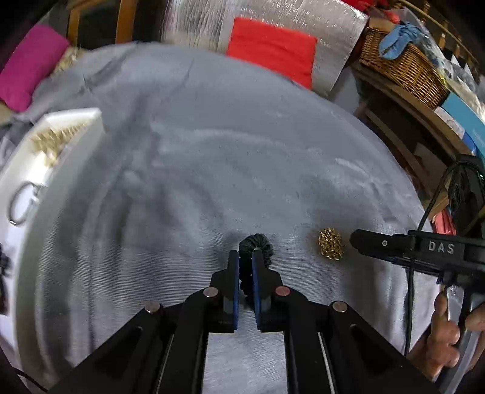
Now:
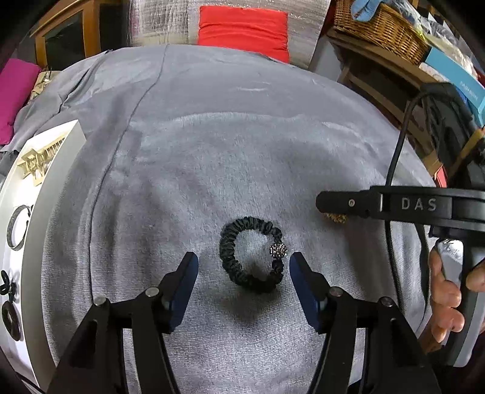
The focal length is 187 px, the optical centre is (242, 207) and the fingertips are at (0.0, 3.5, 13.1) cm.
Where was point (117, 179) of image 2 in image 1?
[132, 180]
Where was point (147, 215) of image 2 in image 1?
[158, 222]
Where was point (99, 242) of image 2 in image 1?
[106, 239]
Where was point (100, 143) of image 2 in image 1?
[118, 139]
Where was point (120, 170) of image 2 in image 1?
[136, 172]
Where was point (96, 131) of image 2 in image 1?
[116, 125]
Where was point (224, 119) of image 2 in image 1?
[243, 139]
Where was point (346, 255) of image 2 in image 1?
[337, 290]
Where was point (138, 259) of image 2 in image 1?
[145, 265]
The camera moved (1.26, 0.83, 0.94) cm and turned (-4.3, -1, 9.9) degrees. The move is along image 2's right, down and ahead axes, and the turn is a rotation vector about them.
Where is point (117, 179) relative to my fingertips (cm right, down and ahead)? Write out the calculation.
Same point in image 1: (132, 180)
Lens distortion: too large to triangulate
Estimated depth ≈ 16.5 cm
Right of the camera ≈ -13.3 cm
Down from the camera ≈ -3.0 cm
Offset = (right, down, depth) - fingertips = (-13.3, -3.0, 16.5) - (0.0, 3.5, 13.1) = (-13.3, -6.5, 3.4) cm
Between the fingers? no
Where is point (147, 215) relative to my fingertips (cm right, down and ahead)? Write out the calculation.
Same point in image 1: (158, 222)
Lens distortion: too large to triangulate
Estimated depth ≈ 14.7 cm
Right of the camera ≈ -8.3 cm
Down from the camera ≈ 0.6 cm
Offset = (right, down, depth) - fingertips = (-8.3, 0.6, 14.7) - (0.0, 3.5, 13.1) = (-8.3, -2.9, 1.6) cm
Between the fingers? no
